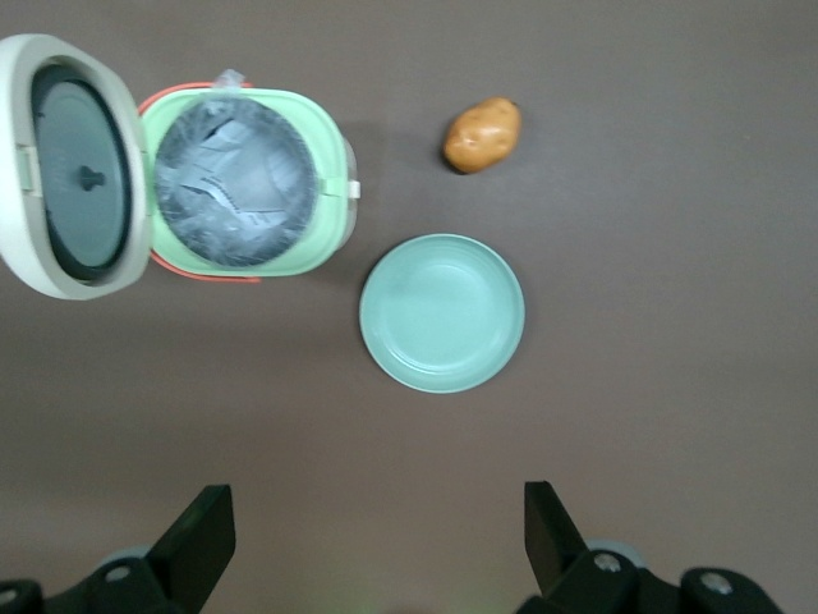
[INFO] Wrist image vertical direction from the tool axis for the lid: Up
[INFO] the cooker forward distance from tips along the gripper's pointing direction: 28.7 centimetres
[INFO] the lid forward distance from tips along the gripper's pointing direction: 20.0 centimetres
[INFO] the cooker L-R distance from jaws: Left 13.8 centimetres
